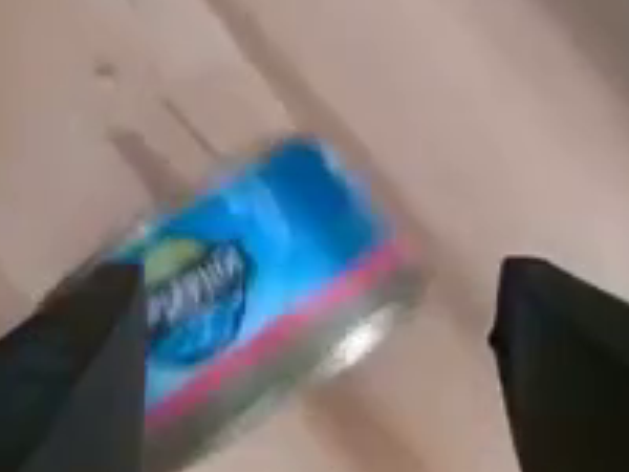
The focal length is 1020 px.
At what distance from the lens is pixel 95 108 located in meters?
0.282

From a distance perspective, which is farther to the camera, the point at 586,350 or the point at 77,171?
the point at 77,171

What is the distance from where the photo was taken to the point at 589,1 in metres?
0.288

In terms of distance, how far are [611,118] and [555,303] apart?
207mm

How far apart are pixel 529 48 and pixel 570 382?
21.2 cm

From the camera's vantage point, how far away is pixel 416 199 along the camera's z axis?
0.286m

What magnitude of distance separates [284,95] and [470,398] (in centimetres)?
9.7

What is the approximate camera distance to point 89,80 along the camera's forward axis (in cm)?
28.2

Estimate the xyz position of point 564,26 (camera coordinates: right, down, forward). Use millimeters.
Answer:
(70, -60, 288)

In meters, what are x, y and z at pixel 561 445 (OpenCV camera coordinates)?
(0.021, 0.018, 0.093)

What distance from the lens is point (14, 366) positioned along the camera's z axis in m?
0.079

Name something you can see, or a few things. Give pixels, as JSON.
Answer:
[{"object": "can", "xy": [237, 309]}]

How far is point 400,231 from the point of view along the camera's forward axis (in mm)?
286

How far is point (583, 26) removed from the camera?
288 mm

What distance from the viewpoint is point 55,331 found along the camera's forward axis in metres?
0.086
